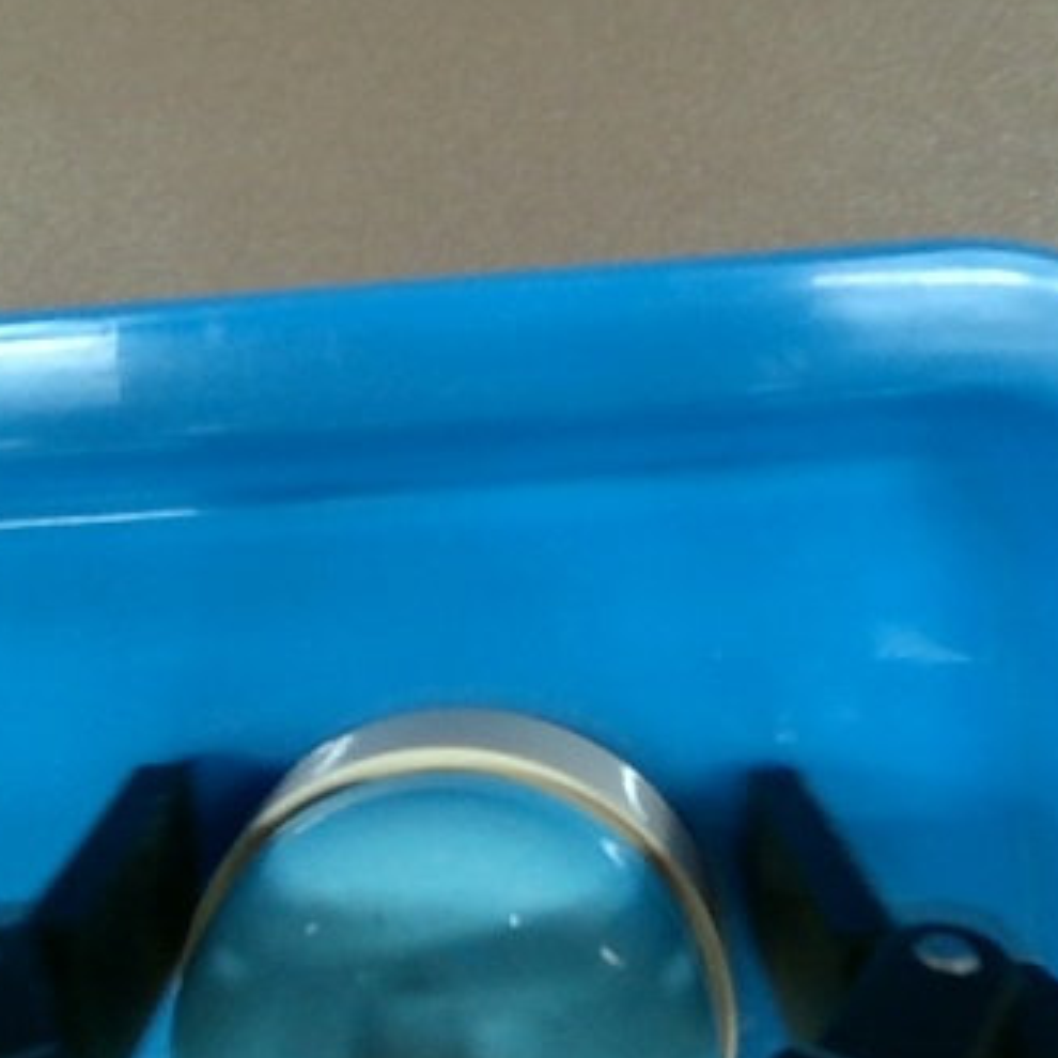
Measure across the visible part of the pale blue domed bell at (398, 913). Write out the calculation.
Real size ≈ 5.5 cm
Edges: (197, 913), (710, 913)
Size in the image = 710 − 197 = 513 px
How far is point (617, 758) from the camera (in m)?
0.150
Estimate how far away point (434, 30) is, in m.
0.150
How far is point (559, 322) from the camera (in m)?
0.120
